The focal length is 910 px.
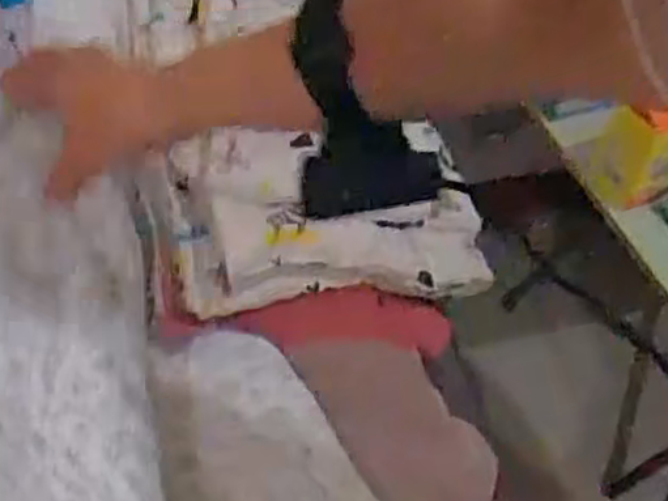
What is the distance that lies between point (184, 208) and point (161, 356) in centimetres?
15.4

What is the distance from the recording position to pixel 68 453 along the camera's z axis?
612 millimetres

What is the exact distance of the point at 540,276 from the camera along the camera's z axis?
1353 millimetres

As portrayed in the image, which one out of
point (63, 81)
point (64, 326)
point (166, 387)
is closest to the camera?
point (63, 81)

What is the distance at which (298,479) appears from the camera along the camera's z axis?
762 millimetres

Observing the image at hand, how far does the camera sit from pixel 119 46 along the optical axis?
1058 mm

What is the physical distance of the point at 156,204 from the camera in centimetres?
87.2

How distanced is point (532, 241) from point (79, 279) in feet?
2.695

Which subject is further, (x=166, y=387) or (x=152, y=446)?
(x=166, y=387)

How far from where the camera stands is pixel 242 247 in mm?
866

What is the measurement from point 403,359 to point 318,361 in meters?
0.092

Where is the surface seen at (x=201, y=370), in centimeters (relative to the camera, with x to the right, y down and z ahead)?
(-11.8, 10.7, 80.9)

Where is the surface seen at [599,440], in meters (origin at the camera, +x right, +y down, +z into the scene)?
(0.377, 0.271, 1.370)

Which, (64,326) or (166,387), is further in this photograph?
(166,387)

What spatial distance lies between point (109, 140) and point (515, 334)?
0.892 metres

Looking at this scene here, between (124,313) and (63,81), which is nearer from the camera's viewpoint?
(63,81)

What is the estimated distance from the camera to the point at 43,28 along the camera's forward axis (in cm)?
100.9

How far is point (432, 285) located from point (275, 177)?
0.795 ft

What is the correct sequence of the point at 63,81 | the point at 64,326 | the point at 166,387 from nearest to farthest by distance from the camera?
the point at 63,81
the point at 64,326
the point at 166,387

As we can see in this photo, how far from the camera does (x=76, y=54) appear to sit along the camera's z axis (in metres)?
0.530

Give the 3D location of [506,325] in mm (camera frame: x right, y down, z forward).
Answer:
(246, 106, 1354)

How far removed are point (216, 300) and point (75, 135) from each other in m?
0.327

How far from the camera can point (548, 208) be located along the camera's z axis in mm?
1311
